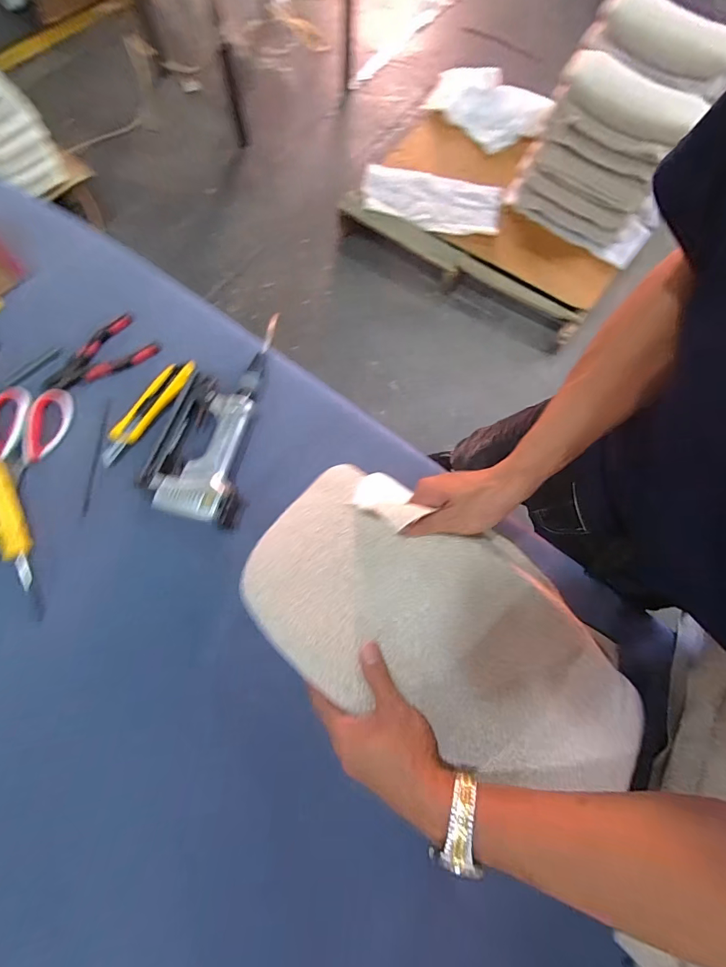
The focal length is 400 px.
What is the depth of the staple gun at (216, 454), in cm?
52.0
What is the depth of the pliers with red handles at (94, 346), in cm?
56.3
